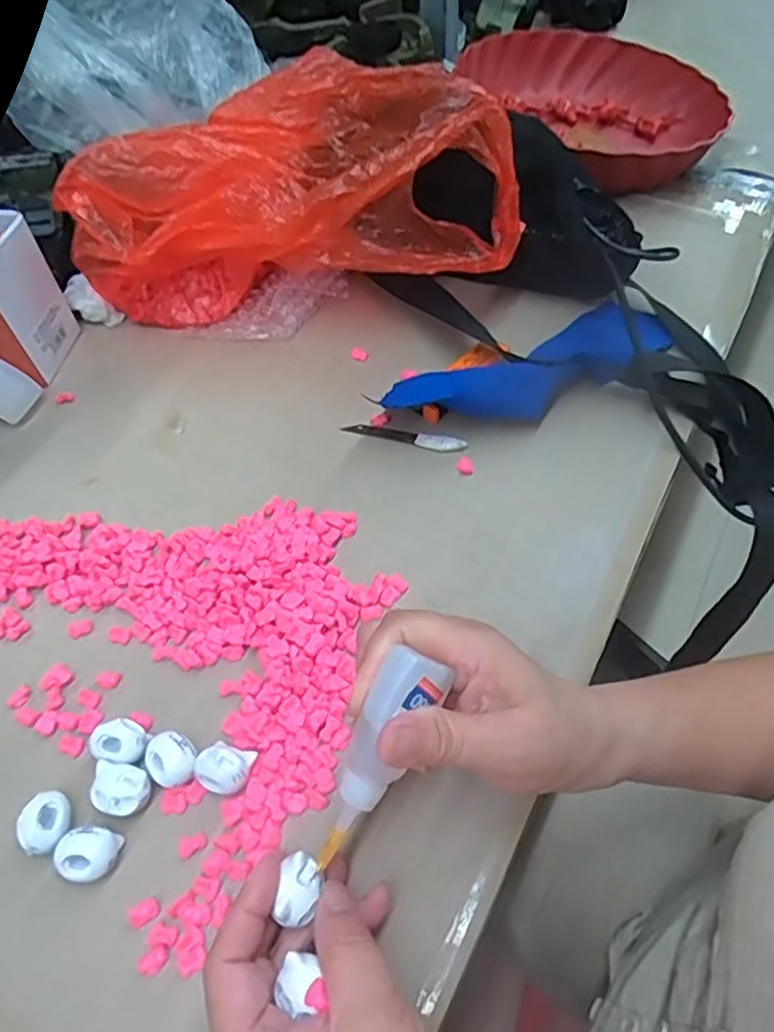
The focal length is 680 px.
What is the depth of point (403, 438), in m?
0.439
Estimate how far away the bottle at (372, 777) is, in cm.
26.6
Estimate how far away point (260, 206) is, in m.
0.424
